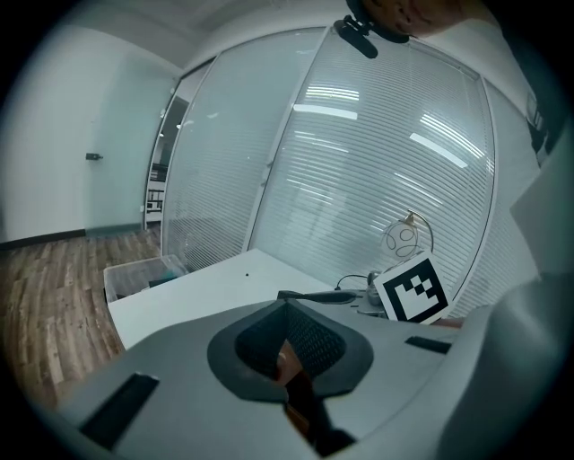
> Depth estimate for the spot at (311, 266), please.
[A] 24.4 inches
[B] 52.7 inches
A
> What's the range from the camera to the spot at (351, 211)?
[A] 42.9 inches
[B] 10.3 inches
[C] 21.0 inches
C
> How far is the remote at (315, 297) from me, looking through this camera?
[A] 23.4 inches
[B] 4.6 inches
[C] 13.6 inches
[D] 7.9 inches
D
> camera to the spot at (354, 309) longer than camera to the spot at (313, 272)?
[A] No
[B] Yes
A
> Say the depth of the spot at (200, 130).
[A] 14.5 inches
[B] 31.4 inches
B
